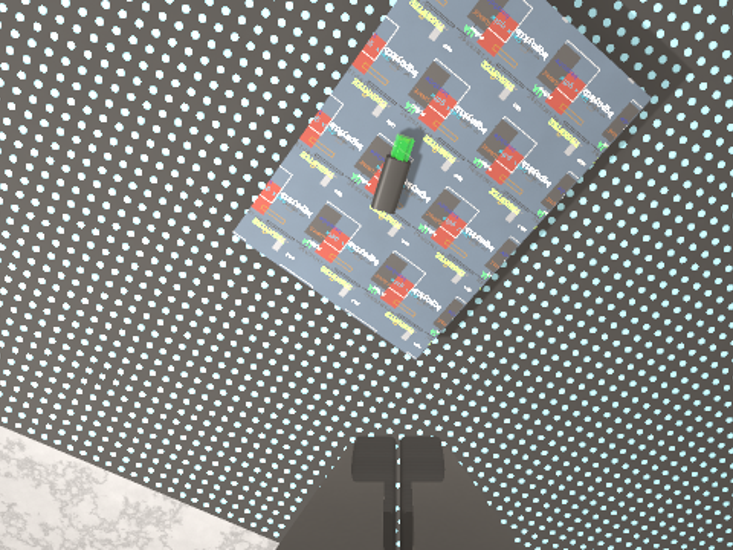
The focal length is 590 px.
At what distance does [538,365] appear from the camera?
49.1 centimetres

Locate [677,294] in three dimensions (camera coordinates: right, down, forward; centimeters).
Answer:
(24.9, 1.5, 46.5)

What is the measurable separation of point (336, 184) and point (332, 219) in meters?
0.025

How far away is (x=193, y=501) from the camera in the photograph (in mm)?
553

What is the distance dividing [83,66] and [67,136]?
0.171 feet

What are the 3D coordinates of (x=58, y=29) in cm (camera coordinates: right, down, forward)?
(-21.0, -16.7, 40.7)

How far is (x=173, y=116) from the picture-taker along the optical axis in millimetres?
426

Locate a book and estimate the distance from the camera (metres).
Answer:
[472, 159], 0.395 metres

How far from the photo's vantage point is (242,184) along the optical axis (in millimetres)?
442

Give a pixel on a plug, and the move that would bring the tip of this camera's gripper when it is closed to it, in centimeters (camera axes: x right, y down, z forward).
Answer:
(393,176), offset (1.2, -10.2, 27.5)

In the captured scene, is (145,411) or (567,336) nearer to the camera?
(567,336)

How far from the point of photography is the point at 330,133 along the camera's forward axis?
39.2 cm

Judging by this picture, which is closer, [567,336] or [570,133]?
[570,133]

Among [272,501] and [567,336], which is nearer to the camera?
[567,336]

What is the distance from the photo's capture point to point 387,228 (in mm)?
414

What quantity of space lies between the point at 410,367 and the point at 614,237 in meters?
0.193

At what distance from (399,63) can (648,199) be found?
216 mm

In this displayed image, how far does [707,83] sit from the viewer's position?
0.407 m

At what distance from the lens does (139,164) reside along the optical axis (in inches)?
17.27
